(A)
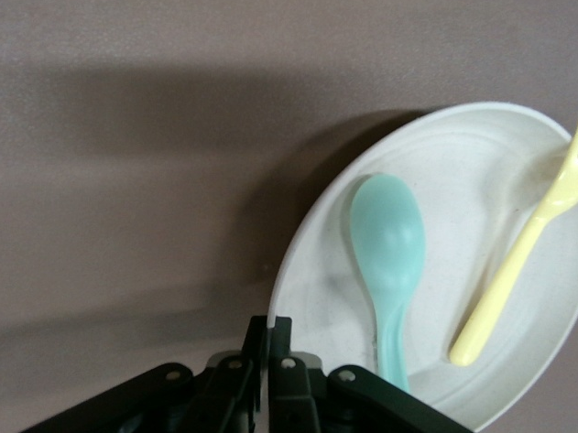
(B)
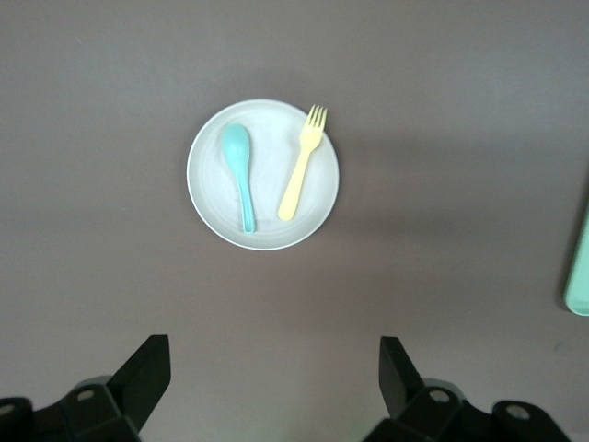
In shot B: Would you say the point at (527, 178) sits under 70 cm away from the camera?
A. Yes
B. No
A
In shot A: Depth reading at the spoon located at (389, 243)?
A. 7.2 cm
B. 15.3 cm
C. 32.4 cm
B
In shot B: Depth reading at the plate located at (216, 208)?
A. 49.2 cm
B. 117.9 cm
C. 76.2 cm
A
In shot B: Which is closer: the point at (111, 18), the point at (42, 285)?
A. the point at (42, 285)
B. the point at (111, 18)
B
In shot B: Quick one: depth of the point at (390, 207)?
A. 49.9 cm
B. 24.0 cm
A
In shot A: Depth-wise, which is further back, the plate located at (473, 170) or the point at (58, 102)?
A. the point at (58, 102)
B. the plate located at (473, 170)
B
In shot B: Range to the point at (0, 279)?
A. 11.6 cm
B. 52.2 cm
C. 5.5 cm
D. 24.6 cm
B
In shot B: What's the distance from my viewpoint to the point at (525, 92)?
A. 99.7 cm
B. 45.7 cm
B
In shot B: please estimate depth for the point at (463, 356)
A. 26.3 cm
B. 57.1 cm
B
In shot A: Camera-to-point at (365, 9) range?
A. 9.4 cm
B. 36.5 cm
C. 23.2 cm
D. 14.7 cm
D
